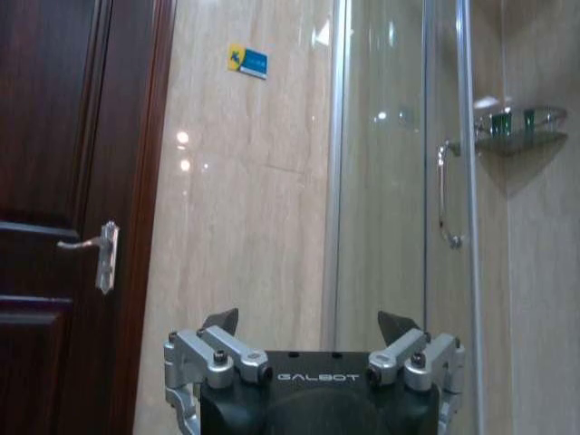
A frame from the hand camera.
In this photo, does the spot at 170,259 lie less than 140 cm from the point the shot was taken from? Answer: yes
In this photo, does the spot at 555,407 lie less than 200 cm from the point the shot was taken from? Answer: yes
In this photo, does the spot at 53,120 lie less than 40 cm from the point the shot was taken from? Answer: no
In this photo, does the spot at 353,60 lie less than 70 cm from the point the shot was taken from? Answer: no
In this photo, does the spot at 421,256 lie less than 30 cm from the point the shot was taken from? Answer: no
In this photo, does the spot at 302,147 lie less than 40 cm from the point the shot was taken from? Answer: no
What distance separates the spot at 180,17 from the camera? Answer: 84.8 cm
